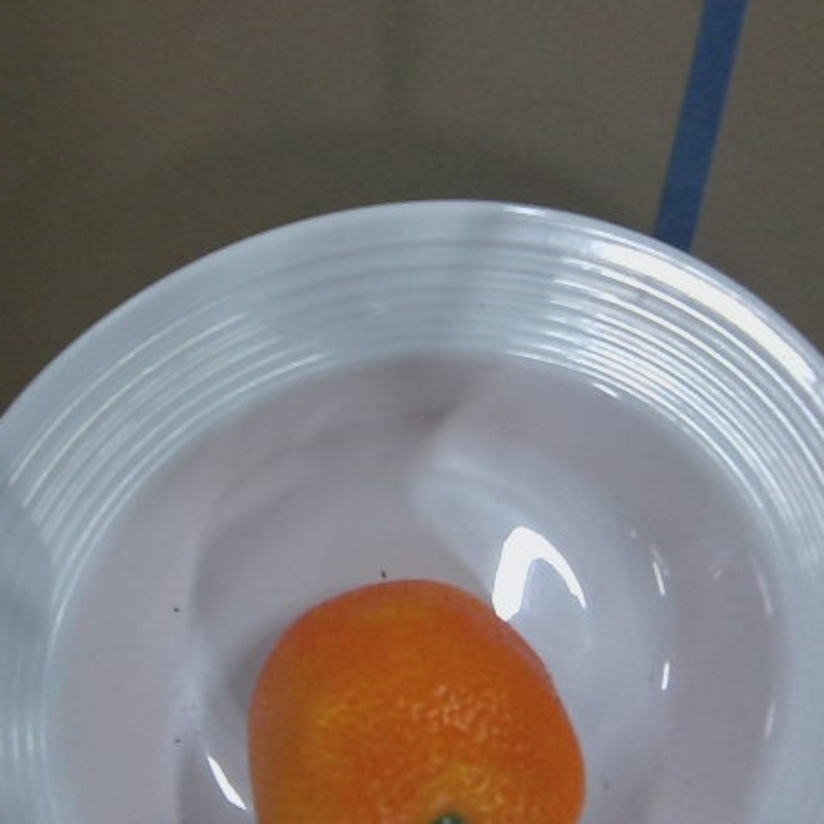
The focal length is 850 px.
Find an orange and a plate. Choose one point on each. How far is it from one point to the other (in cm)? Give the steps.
Orange: pixel (405, 706), depth ≈ 15.6 cm
Plate: pixel (524, 405), depth ≈ 17.5 cm
Difference across the image ≈ 6.1 cm
Depth difference = 17.5 - 15.6 = 1.9 cm
Total distance = sqrt(difference across the image^2 + depth difference^2) = sqrt(6.1^2 + 1.9^2) = 6.4 cm
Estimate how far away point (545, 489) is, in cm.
18.7
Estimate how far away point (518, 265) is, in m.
0.160
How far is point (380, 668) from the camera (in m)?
0.161
